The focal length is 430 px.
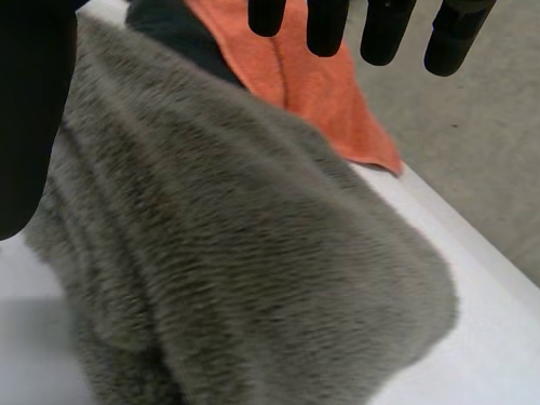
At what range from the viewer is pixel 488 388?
27.4 centimetres

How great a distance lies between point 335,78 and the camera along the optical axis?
510 mm

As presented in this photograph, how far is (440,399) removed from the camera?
0.233 metres

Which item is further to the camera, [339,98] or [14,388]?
[339,98]

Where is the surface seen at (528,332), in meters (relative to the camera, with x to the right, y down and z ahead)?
(0.243, 0.122, 0.410)

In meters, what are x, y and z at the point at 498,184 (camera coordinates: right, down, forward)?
(0.351, -0.028, 0.671)

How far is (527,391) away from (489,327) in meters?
0.060

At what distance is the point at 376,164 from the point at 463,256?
0.531ft

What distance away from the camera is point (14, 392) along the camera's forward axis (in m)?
0.131

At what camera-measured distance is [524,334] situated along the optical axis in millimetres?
398

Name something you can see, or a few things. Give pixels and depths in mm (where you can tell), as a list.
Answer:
- dark garment [171,25]: 415 mm
- towel [252,297]

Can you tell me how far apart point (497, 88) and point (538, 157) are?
5.07 inches

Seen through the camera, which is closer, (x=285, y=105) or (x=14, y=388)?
(x=14, y=388)

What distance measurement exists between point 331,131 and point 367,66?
0.421m

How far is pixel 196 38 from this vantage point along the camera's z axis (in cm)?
42.6

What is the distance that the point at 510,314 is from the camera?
0.419 meters

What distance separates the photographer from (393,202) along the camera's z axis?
0.485 meters

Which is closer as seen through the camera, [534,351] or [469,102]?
[534,351]
